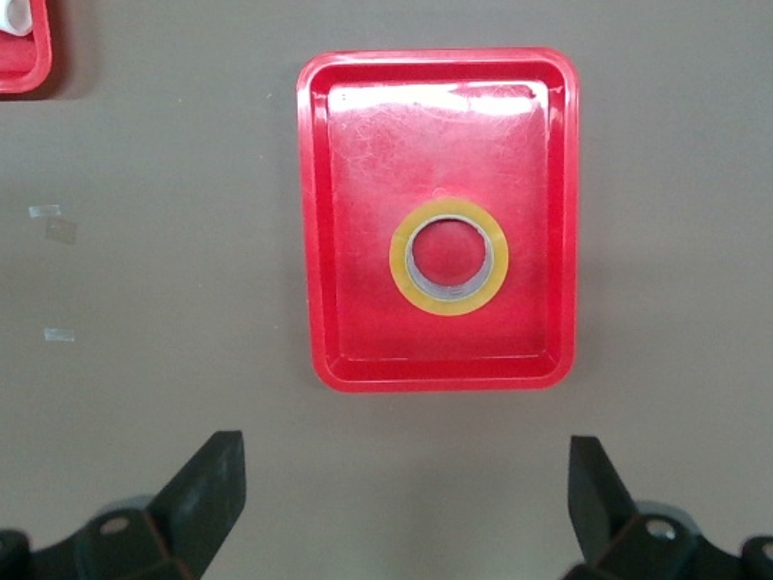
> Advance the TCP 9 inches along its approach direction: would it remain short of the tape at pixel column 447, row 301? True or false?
True.
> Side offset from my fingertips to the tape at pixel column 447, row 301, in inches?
Right by 0.5 inches.
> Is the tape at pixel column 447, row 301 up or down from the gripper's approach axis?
Down.
